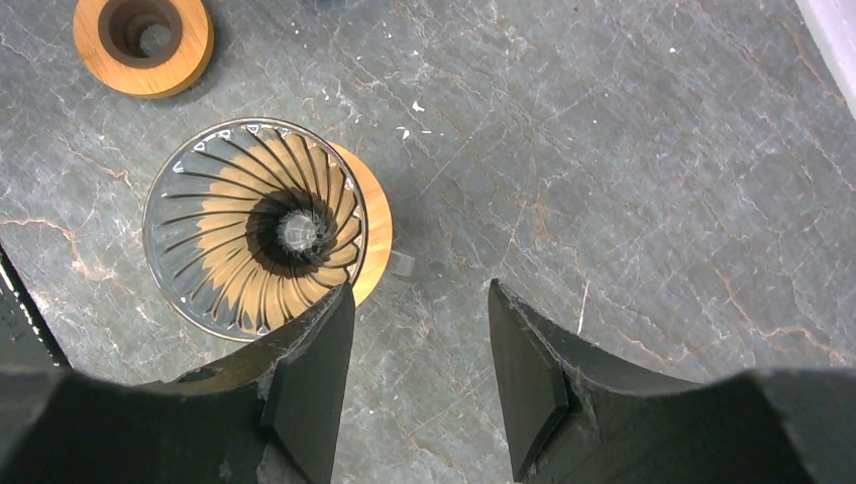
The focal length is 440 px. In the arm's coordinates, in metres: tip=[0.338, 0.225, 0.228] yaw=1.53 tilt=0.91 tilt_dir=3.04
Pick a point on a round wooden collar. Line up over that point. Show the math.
Round wooden collar: pixel (111, 20)
Going straight down, the gripper lands at: (402, 269)
Gap right in the image: about -0.225 m
Gap up in the image: about 0.192 m
Image right, in the arm's axes = (cos(yaw), sin(yaw)) = (cos(1.53), sin(1.53)) = (0.041, 0.999)
Image up, in the arm's axes = (-sin(yaw), cos(yaw)) = (-0.999, 0.041)
Move = gap right * image right + gap up * image up = -0.225 * (0.041, 0.999) + 0.192 * (-0.999, 0.041) = (-0.201, -0.217) m
Goal = tip + move = (0.338, 0.225) + (-0.201, -0.217) = (0.137, 0.008) m
Distance to move = sqrt((-0.201)^2 + (-0.217)^2) = 0.296 m
Lined up before the move (within 0.02 m)? 0.296 >= 0.02, so no
